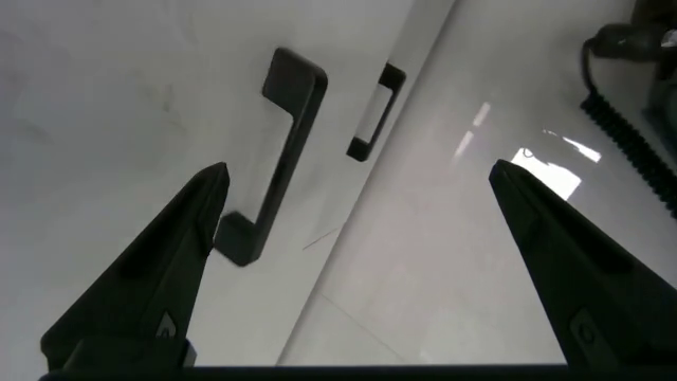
The z-distance from the camera to the spot at (x=427, y=350) is 62.0 cm.
The segment joining the spot at (x=387, y=207) and the spot at (x=427, y=350) has a length of 27.2 cm.
Measured from the camera, the spot at (x=412, y=145) is 52.4 cm away.
